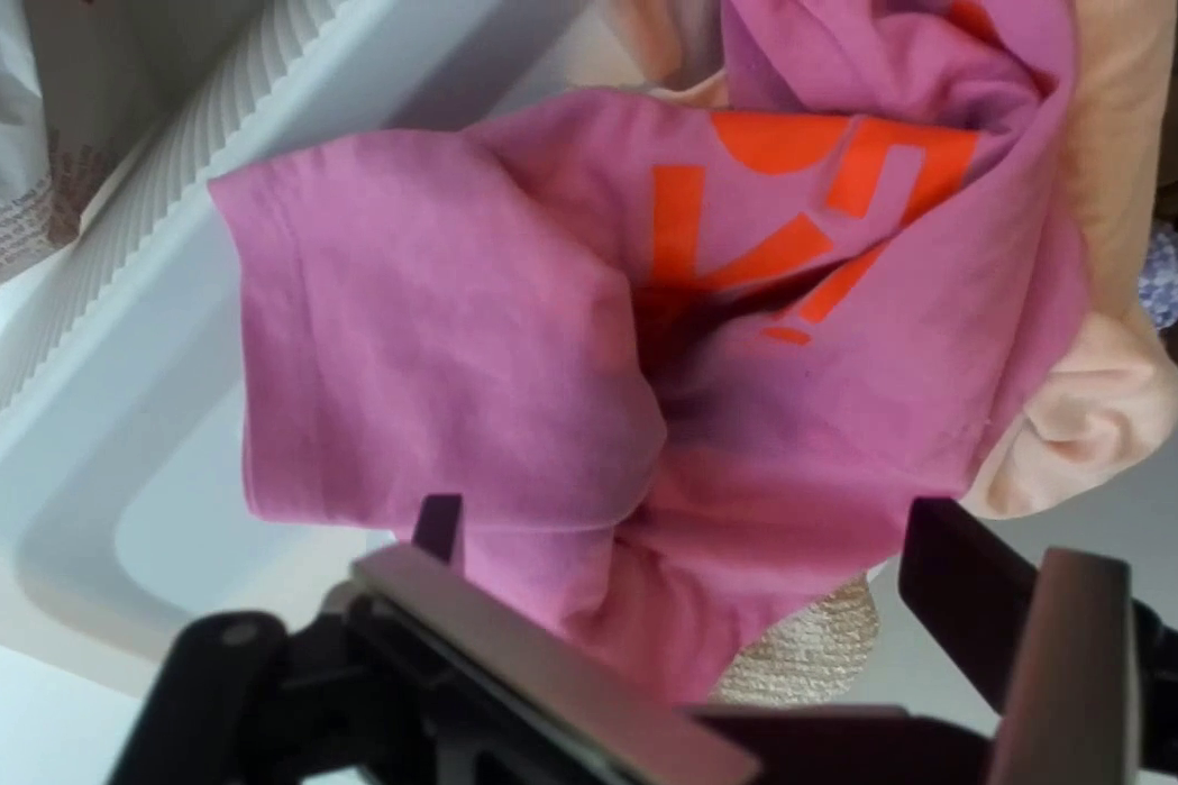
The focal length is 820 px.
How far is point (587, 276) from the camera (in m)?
0.173
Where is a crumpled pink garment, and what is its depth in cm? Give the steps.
Location: (460, 338)
Edges: (247, 405), (1083, 306)
Size in pixels = √((1083 − 247)² + (405 − 306)²) = 842 px
True size ≈ 20.0 cm
Distance = focal length × true size ÷ size in pixels = 820 × 20.0 ÷ 842 = 19.5 cm
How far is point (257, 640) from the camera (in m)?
0.102
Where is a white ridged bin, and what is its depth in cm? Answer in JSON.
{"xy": [79, 473], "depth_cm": 24.3}
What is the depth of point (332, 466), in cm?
19.1
